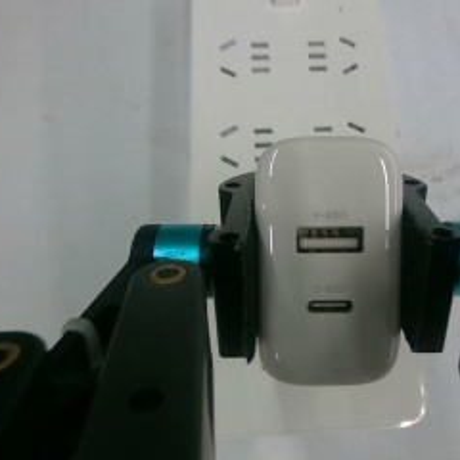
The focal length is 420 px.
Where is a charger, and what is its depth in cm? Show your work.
Location: (326, 177)
Endpoints: (328, 138), (328, 384)
Apparent size = 384 - 138 = 246 px
Actual size: about 5.8 cm
Distance from the camera = focal length * actual size / apparent size = 420 * 5.8 / 246 = 9.9 cm
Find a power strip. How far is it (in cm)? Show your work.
Location: (290, 60)
Endpoints: (192, 111), (391, 111)
Apparent size = 391 - 192 = 199 px
Actual size: about 8.5 cm
Distance from the camera = focal length * actual size / apparent size = 420 * 8.5 / 199 = 17.9 cm
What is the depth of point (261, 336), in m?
0.10
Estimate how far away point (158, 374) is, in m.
0.06
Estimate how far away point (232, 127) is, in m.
0.17
